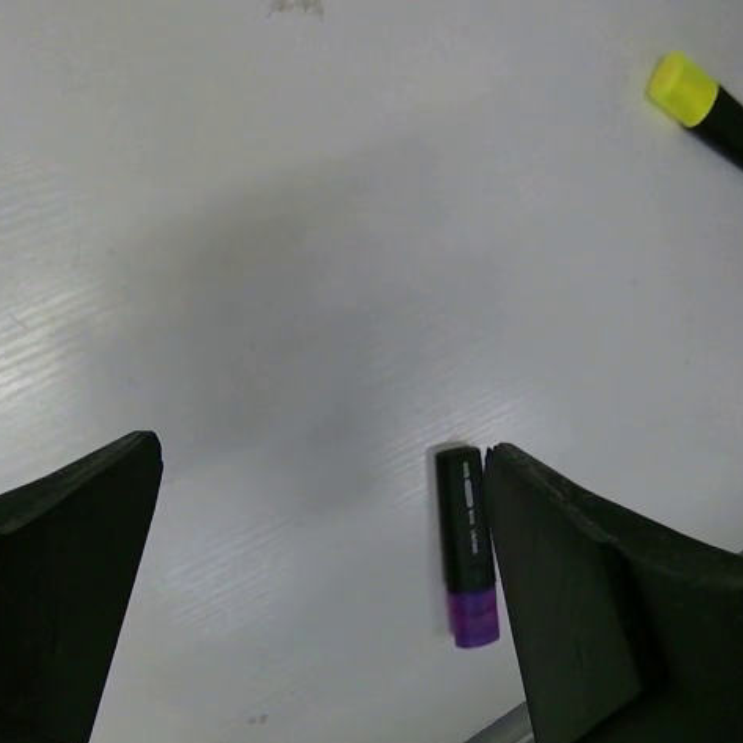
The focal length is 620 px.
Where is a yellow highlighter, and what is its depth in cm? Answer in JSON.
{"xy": [680, 87], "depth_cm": 32.3}
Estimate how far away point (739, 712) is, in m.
0.058
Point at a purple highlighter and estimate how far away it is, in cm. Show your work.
Position in the image: (467, 558)
Opposite edges: (455, 449), (477, 646)
Size in the image = sqrt((477 - 455)^2 + (646 - 449)^2) = 198 px
Physical size ≈ 10.6 cm
Distance = focal length * physical size / size in the image = 620 * 10.6 / 198 = 33.2 cm
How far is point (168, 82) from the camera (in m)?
0.258
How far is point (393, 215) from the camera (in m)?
0.296
